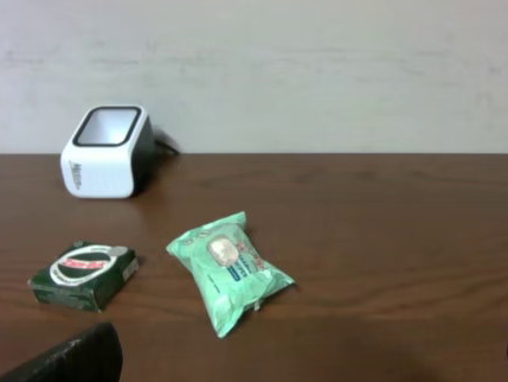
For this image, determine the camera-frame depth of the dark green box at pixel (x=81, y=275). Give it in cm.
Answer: 32 centimeters.
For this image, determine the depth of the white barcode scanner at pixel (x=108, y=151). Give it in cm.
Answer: 46 centimeters.
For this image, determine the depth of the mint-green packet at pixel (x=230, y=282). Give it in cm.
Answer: 31 centimeters.
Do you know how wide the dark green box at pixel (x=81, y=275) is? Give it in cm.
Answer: 7 centimeters.
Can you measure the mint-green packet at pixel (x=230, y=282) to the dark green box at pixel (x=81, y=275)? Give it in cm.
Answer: 13 centimeters.
